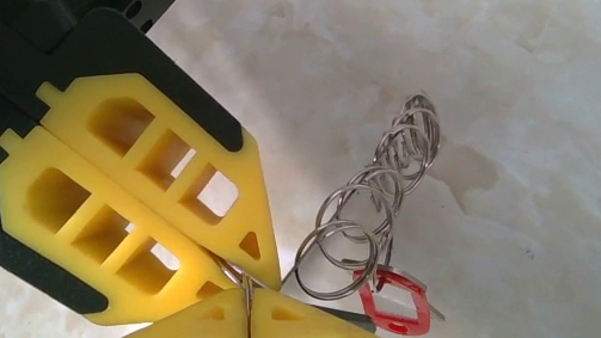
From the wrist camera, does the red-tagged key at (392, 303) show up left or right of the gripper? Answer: Right.
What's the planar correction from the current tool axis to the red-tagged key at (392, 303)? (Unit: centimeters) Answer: Right: 6.2 cm and down: 8.0 cm.
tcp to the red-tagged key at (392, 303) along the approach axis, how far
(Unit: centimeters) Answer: Around 8.2 cm.
